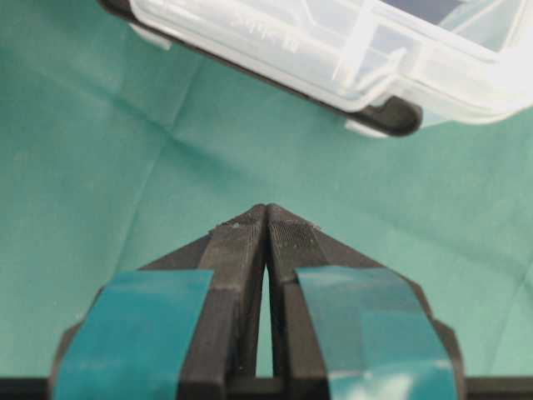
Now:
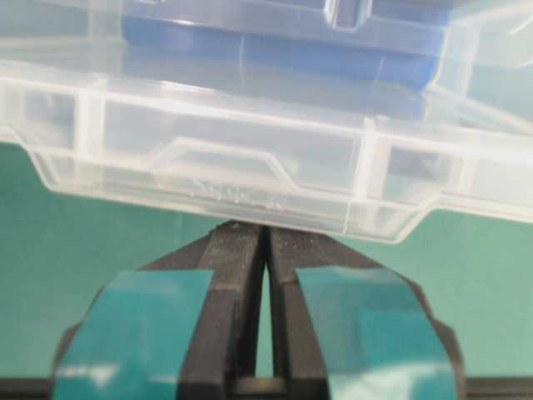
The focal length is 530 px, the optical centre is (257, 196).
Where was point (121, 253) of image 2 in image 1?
[84, 193]
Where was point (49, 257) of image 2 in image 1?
[15, 181]
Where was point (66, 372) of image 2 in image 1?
on the gripper
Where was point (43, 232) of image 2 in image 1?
[18, 156]
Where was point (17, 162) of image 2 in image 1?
[18, 88]
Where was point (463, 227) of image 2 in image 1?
[387, 240]
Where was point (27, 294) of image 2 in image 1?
out of view
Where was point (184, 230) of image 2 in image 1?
[149, 186]
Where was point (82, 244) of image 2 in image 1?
[51, 176]
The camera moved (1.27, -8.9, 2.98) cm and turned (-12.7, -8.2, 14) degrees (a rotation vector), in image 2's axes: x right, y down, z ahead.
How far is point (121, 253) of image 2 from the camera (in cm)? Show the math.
Same point in image 1: (84, 193)
Lens distortion: small
With the camera's turn undone = (84, 193) rotated by (12.7, 8.2, -14) degrees = (152, 109)
Disparity in y = 109 − 253 = -144 px
Pixels from centre = 109 − 196 = -87 px
Depth = (focal length × move down − pixels from centre × move ahead) ÷ disparity = (530 × (-8.9) − (-87) × 2.98) ÷ (-144) = (-4717 − (-259.26)) ÷ (-144) = -4457.74 ÷ (-144) = 31.0 cm
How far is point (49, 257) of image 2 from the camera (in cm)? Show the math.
Same point in image 1: (15, 181)
Lens distortion: small
With the camera's turn undone = (15, 181) rotated by (12.7, 8.2, -14) degrees = (87, 115)
Disparity in y = 115 − 257 = -142 px
Pixels from centre = 115 − 196 = -81 px
Depth = (focal length × move down − pixels from centre × move ahead) ÷ disparity = (530 × (-8.9) − (-81) × 2.98) ÷ (-142) = (-4717 − (-241.38)) ÷ (-142) = -4475.62 ÷ (-142) = 31.5 cm
